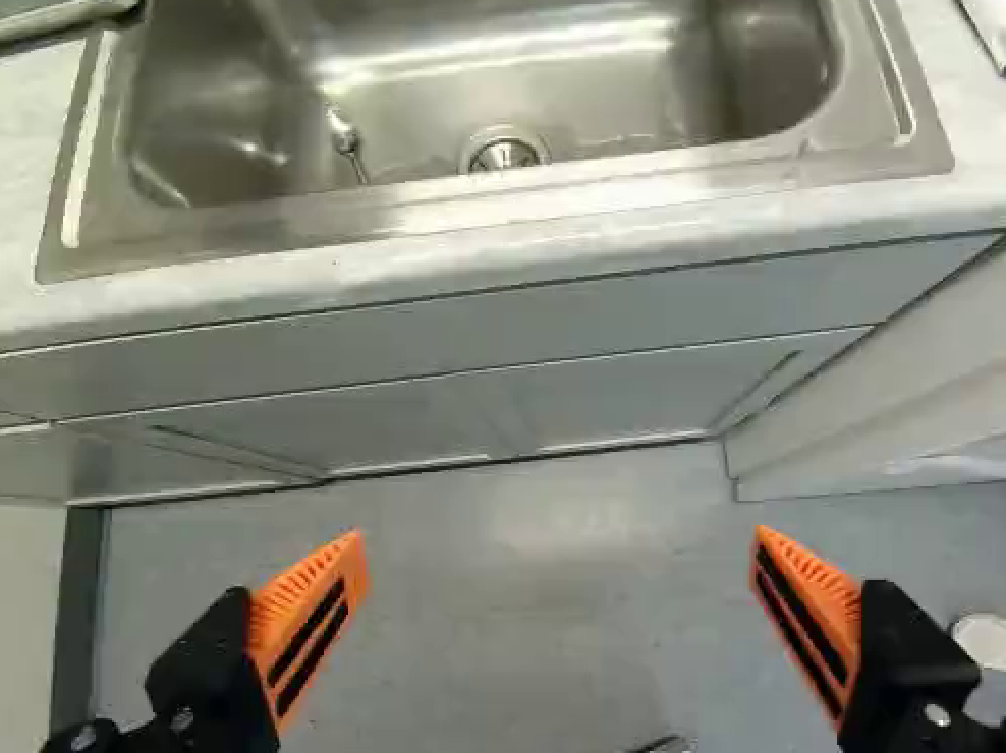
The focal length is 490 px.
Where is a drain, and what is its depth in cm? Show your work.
Location: (501, 147)
Edge pixels: (462, 153), (541, 142)
Size in pixels = √((541 − 462)² + (153 − 142)²) = 80 px
Real size ≈ 9.7 cm
Depth = focal length × real size ÷ size in pixels = 490 × 9.7 ÷ 80 = 59.4 cm
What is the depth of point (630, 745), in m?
1.047
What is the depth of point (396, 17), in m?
0.581
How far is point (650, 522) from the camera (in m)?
1.148
